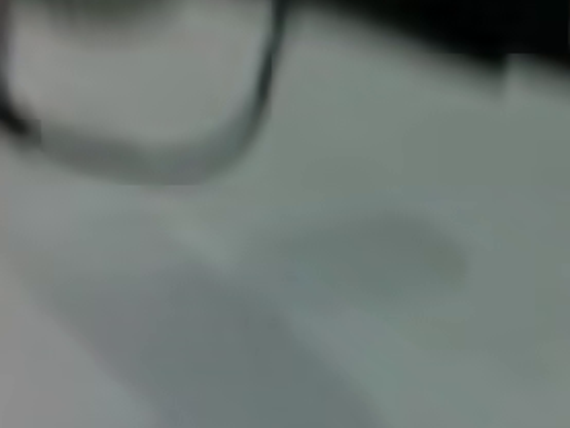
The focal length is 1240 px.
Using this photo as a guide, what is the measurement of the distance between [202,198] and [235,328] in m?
0.077

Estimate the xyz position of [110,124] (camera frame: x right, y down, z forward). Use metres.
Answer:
(-0.072, -0.037, 0.536)

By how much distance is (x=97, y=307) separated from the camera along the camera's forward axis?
44.3 cm

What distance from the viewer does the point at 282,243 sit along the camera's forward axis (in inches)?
19.23

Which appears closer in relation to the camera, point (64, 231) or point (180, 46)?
point (64, 231)

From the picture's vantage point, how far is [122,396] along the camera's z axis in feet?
1.349

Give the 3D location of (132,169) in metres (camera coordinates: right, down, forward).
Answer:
(-0.061, -0.017, 0.512)

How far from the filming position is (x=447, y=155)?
55.8 centimetres

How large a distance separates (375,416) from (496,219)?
0.137m

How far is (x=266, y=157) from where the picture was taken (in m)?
0.534

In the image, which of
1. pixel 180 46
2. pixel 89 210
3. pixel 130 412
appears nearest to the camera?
pixel 130 412

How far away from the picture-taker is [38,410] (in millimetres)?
402

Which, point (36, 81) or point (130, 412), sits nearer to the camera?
point (130, 412)

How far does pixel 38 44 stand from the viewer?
0.578 metres

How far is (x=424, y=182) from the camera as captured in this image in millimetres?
539

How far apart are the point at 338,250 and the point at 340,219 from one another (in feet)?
0.067

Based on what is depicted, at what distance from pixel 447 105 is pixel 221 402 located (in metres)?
0.232

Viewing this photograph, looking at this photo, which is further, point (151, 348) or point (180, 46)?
point (180, 46)

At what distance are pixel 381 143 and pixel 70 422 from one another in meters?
0.217

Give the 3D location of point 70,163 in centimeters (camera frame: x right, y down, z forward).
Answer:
(-8.4, -2.0, 51.0)

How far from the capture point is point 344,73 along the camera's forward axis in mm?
600

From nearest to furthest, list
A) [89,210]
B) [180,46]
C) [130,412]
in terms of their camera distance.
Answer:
[130,412]
[89,210]
[180,46]

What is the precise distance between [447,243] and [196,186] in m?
0.104
